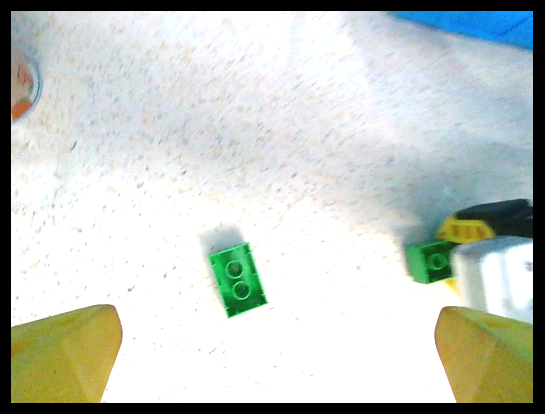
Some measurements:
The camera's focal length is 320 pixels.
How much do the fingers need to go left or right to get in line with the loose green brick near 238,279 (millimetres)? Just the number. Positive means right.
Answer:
-29
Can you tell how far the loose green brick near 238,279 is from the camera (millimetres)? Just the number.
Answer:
240
